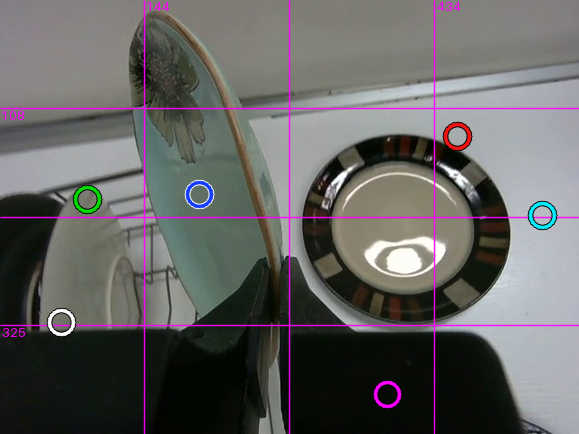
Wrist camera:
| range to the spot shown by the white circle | 224 mm |
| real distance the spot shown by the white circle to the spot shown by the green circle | 113 mm |
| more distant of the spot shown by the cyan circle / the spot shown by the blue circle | The spot shown by the cyan circle |
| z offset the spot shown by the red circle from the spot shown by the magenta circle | 425 mm |
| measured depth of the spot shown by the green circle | 297 mm |
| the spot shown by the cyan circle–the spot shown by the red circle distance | 136 mm |
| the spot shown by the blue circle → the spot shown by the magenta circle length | 172 mm |
